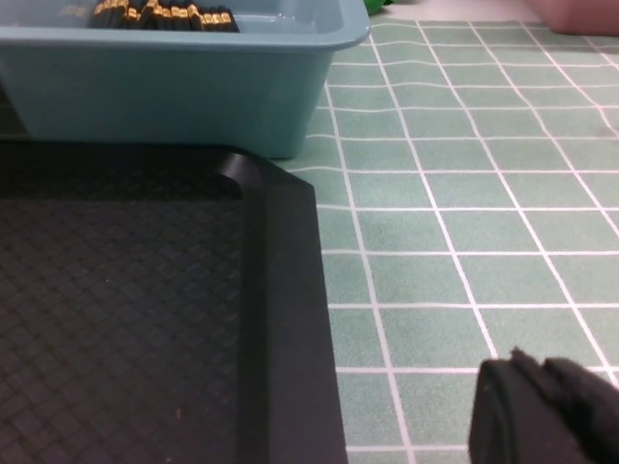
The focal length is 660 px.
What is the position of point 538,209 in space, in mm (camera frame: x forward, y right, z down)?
(398, 134, -13)

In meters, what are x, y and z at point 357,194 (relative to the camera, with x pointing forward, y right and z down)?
(0.399, 0.028, -0.022)

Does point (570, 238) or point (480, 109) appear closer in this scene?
point (570, 238)

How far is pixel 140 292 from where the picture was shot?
31.6cm

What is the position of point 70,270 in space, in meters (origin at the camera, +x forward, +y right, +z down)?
(0.324, -0.117, 0.019)

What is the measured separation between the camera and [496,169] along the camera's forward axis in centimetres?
43.1

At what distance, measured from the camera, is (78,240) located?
34.2 centimetres

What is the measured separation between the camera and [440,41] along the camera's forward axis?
23.37 inches

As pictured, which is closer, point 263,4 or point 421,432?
point 421,432

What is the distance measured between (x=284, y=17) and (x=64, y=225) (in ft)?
1.100

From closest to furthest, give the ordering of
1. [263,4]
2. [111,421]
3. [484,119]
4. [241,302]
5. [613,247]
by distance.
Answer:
[111,421], [241,302], [613,247], [484,119], [263,4]

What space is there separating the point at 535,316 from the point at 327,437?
5.60 inches

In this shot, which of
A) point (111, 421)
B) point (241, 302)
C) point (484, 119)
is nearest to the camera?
point (111, 421)

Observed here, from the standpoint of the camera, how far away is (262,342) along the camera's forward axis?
10.47 inches

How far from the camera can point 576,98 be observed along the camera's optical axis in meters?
0.516

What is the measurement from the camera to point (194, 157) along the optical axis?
0.396 m

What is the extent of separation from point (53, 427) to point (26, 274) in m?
0.093

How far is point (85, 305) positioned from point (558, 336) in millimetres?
221

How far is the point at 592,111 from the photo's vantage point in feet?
1.637

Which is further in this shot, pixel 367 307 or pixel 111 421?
pixel 367 307

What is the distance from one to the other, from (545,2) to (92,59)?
0.473 m

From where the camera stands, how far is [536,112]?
0.496 metres

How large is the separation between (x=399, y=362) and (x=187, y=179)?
169 mm
